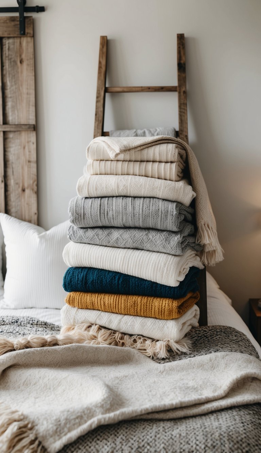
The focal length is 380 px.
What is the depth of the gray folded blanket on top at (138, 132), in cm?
166.1
